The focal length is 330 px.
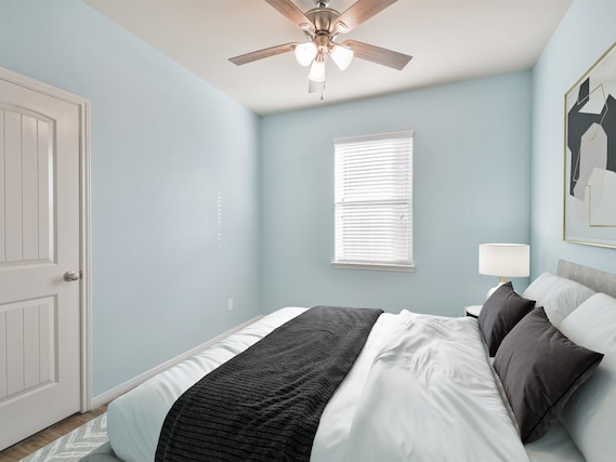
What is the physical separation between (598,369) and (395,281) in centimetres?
262

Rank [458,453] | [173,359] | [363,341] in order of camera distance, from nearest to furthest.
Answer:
[458,453] < [363,341] < [173,359]

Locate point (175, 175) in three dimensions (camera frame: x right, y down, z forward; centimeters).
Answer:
(-118, -49, 295)

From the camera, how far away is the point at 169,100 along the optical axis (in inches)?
113

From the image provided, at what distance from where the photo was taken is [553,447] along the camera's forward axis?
3.35 ft

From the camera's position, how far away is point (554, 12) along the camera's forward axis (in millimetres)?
2263

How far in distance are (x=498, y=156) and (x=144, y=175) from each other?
3224mm

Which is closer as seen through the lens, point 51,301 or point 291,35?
point 51,301

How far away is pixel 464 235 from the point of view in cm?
335

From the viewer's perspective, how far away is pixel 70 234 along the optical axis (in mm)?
2124

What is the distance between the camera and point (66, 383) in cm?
211

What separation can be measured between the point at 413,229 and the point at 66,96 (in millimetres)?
3138

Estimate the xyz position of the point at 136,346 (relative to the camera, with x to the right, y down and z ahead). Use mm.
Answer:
(-1334, 904, 2580)

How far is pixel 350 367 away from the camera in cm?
152

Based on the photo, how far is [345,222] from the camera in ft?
12.8

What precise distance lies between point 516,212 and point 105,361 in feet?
12.2

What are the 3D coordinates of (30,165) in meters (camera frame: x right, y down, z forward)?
(-1.60, -0.38, 1.91)

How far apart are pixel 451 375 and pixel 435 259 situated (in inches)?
89.8

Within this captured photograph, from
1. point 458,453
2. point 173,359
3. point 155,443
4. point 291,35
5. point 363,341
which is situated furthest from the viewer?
point 173,359

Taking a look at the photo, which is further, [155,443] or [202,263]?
[202,263]

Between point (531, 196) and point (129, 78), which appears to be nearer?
point (129, 78)

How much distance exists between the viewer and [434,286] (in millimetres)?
3463

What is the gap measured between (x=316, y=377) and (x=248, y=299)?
9.16 feet
